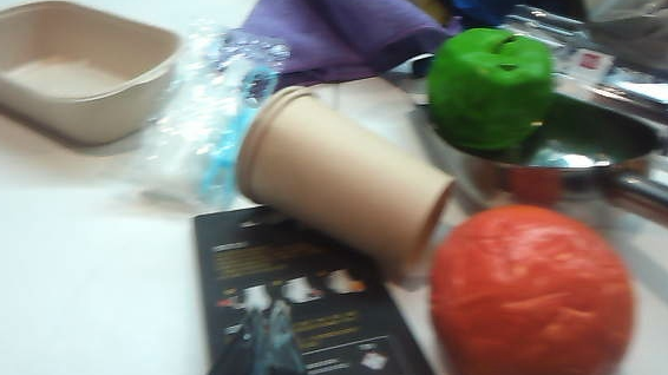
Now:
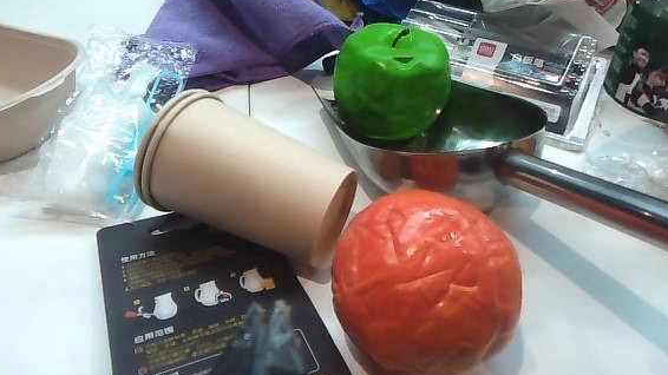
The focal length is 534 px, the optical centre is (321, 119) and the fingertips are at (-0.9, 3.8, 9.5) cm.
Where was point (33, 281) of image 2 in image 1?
[131, 262]
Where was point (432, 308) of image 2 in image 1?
[542, 330]
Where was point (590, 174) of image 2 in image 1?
out of view
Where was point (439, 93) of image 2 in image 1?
[540, 104]
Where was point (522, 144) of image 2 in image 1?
[633, 165]
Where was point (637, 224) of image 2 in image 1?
out of view
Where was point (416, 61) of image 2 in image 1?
[520, 70]
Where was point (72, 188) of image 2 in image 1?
[171, 174]
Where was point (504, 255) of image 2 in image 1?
[621, 282]
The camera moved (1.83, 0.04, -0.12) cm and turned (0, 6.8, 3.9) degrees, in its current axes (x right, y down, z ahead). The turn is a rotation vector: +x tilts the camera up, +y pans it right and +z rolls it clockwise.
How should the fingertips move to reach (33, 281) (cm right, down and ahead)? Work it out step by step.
In image 1: (131, 262)
Lens distortion: small
Without the rotation = (131, 262) rotated by (0, -6.8, -3.9) degrees = (67, 285)
Shift in x = 67 − 33 = 34 px
Pixels from centre = 67 − 321 = -254 px
Depth = (focal length × move right − pixels from centre × move ahead) / shift = (534 × 1.83 − (-254) × (-0.12)) / 34 = (977.22 − 30.48) / 34 = 946.74 / 34 = 27.8 cm
Right of the camera = (x − centre x) × depth / focal length = (33 − 321) × 27.8 / 534 = -15.0 cm
Down from the camera = (y − centre y) × depth / focal length = (281 − 119) × 27.8 / 534 = 8.4 cm
Offset = (right, down, depth) − fingertips = (-15.0, 8.4, 27.8) − (-0.9, 3.8, 9.5) = (-14.1, 4.6, 18.3) cm
Between the fingers? no
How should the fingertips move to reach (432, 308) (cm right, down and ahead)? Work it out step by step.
In image 1: (542, 330)
Lens distortion: small
Without the rotation = (542, 330) rotated by (0, -6.8, -3.9) degrees = (484, 308)
Shift in x = 484 − 432 = 52 px
Pixels from centre = 484 − 321 = 163 px
Depth = (focal length × move right − pixels from centre × move ahead) / shift = (534 × 1.83 − 163 × (-0.12)) / 52 = (977.22 − (-19.56)) / 52 = 996.78 / 52 = 19.2 cm
Right of the camera = (x − centre x) × depth / focal length = (432 − 321) × 19.2 / 534 = 4.0 cm
Down from the camera = (y − centre y) × depth / focal length = (308 − 119) × 19.2 / 534 = 6.8 cm
Offset = (right, down, depth) − fingertips = (4.0, 6.8, 19.2) − (-0.9, 3.8, 9.5) = (4.9, 3.0, 9.7) cm
Between the fingers? no
